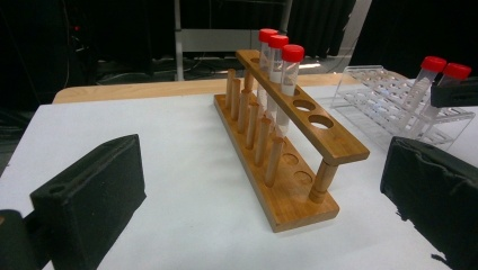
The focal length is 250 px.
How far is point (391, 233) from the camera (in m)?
0.233
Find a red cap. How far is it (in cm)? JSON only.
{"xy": [292, 51], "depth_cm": 23.0}
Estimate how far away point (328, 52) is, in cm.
258.2
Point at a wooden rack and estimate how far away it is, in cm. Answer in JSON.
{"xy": [298, 203], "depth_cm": 23.3}
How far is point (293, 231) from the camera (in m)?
0.225
